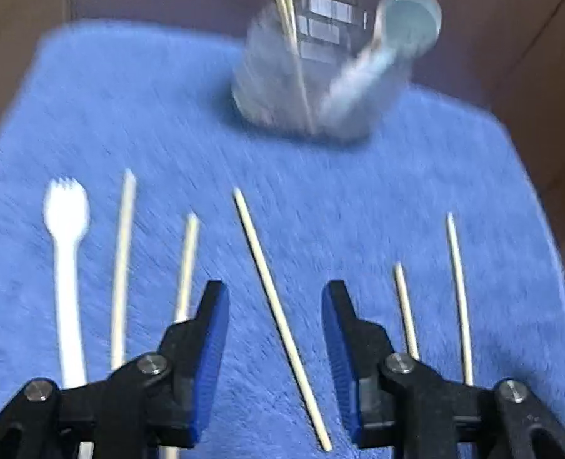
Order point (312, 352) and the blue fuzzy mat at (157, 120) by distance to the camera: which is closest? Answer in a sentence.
Of point (312, 352) and the blue fuzzy mat at (157, 120), the lower depth value goes to point (312, 352).
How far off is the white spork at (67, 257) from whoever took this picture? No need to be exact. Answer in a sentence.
As far as I can tell, the white spork at (67, 257) is 0.22 m from the camera.
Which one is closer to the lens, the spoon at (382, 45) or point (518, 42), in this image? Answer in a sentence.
Between the spoon at (382, 45) and point (518, 42), the lens is nearest to the spoon at (382, 45).
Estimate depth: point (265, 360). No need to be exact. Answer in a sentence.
The camera is separated from point (265, 360) by 0.23 m.
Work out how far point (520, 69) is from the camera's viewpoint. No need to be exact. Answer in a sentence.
The camera is separated from point (520, 69) by 0.42 m.
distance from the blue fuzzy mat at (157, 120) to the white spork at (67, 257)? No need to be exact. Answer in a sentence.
Measured point to point, the blue fuzzy mat at (157, 120) and the white spork at (67, 257) are 0.14 m apart.
